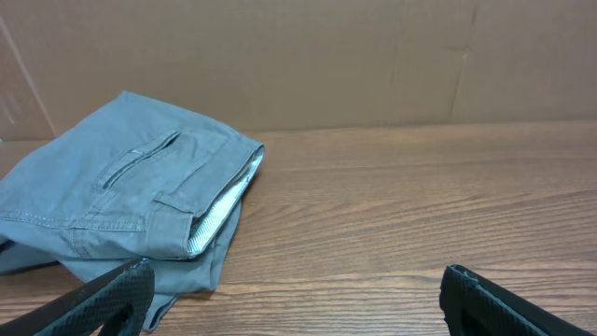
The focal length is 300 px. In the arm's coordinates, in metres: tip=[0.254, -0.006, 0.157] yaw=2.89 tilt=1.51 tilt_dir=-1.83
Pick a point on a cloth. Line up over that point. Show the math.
Cloth: at (125, 191)
Going straight down, the gripper lands: below the image
Gap right in the image ≈ -0.174 m
Gap up in the image ≈ 0.188 m
Image right, in the arm's axes = (cos(yaw), sin(yaw)) = (cos(2.89), sin(2.89)) = (-0.969, 0.249)
Image up, in the arm's axes = (-sin(yaw), cos(yaw)) = (-0.249, -0.969)
Move = gap right × image right + gap up × image up = -0.174 × (-0.969, 0.249) + 0.188 × (-0.249, -0.969) = (0.122, -0.225) m
New position = tip + move = (0.254, -0.006) + (0.122, -0.225) = (0.376, -0.231) m
Length of the move = √(0.122² + (-0.225)²) = 0.256 m
Lined up before moving (within 0.02 m)? 0.256 ≥ 0.02, so no
